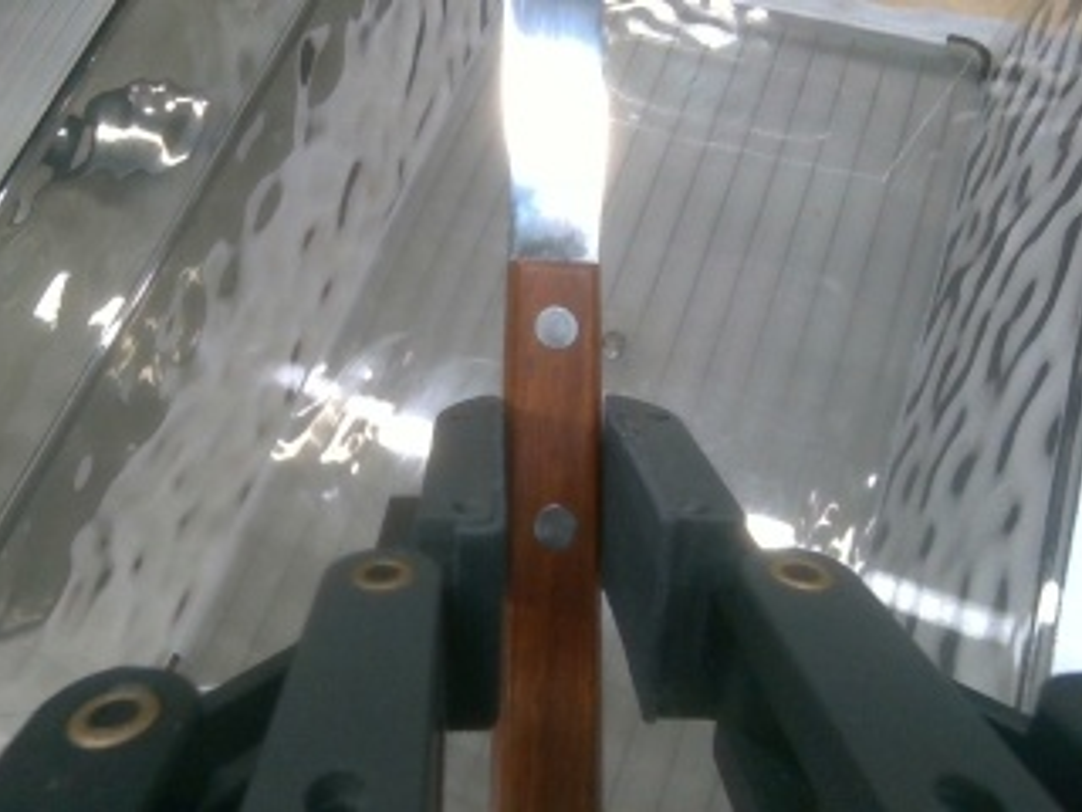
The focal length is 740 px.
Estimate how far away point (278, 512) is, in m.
0.19
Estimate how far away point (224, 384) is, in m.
0.16
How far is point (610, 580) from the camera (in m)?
0.09
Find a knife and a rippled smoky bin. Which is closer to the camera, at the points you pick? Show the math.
Knife: pixel (552, 89), depth ~ 8.7 cm
Rippled smoky bin: pixel (211, 329), depth ~ 15.3 cm
Compare the depths: 8.7 < 15.3
Closer to the camera: knife
